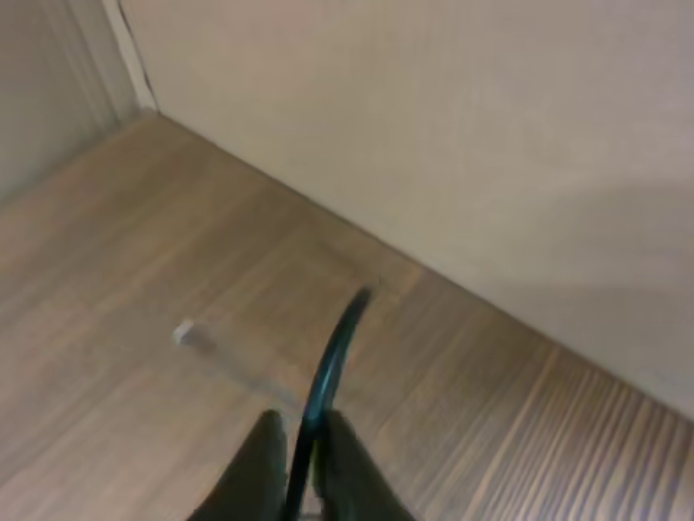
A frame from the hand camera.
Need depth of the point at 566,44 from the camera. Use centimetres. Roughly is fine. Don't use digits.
Twenty-four centimetres.
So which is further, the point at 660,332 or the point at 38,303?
The point at 38,303.
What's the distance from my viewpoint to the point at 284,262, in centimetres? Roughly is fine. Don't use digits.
Forty-two centimetres.
